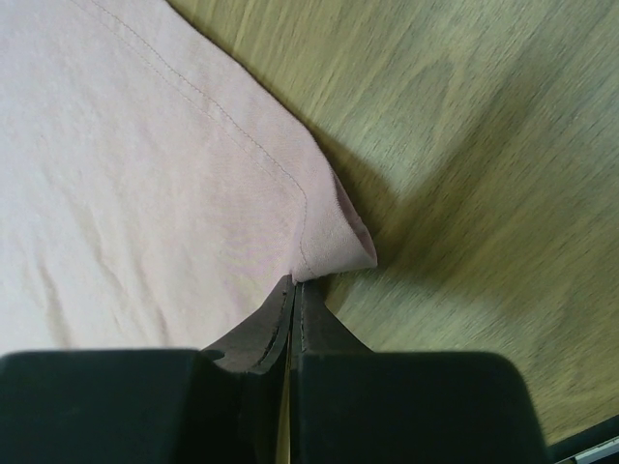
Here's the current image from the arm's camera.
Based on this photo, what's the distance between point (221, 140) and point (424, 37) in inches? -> 3.4 in
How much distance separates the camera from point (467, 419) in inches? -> 1.2 in
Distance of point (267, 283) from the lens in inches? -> 7.0 in
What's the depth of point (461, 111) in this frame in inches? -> 4.5 in
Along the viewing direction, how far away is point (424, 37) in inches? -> 4.4 in
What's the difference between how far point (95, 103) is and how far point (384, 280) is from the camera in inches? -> 1.4 in
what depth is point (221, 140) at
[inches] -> 6.3 in
